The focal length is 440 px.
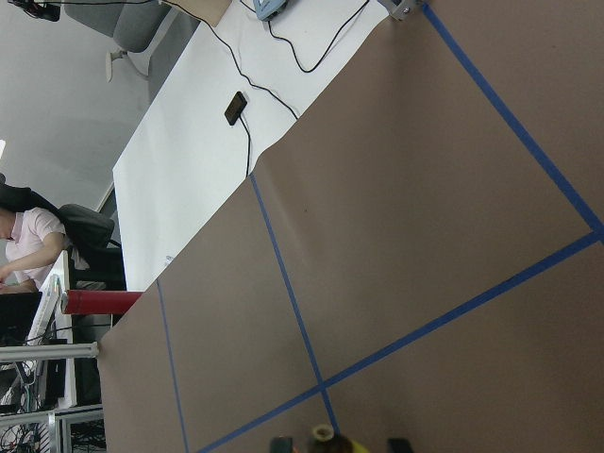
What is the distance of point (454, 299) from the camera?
0.49 m

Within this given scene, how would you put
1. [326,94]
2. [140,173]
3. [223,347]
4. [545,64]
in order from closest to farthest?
[545,64] → [326,94] → [223,347] → [140,173]

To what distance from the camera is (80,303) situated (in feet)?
3.77

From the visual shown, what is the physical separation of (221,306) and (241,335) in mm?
83

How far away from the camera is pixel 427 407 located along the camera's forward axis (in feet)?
1.64

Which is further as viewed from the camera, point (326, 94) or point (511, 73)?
point (326, 94)

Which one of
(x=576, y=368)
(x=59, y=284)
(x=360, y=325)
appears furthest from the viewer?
(x=59, y=284)

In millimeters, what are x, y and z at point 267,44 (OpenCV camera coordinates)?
(-81, -420, 1013)

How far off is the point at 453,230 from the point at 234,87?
768 millimetres

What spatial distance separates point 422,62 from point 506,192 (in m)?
0.21

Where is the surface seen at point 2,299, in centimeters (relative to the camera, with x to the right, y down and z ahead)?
(-120.6, 30.0, 174.4)

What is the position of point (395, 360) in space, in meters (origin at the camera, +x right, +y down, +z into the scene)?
(0.116, 0.167, 0.539)

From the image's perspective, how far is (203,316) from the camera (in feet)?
2.85

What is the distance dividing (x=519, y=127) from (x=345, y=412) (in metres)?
0.41

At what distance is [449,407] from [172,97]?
1200mm

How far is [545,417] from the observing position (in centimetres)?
41.3

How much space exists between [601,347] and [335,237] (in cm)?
34.5

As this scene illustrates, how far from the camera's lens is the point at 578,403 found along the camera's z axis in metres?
0.40

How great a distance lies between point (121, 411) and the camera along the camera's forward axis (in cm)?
108.6

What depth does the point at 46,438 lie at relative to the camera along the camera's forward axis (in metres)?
1.63

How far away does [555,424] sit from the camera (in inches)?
15.99

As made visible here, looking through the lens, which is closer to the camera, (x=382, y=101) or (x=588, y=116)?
(x=588, y=116)

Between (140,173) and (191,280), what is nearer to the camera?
(191,280)
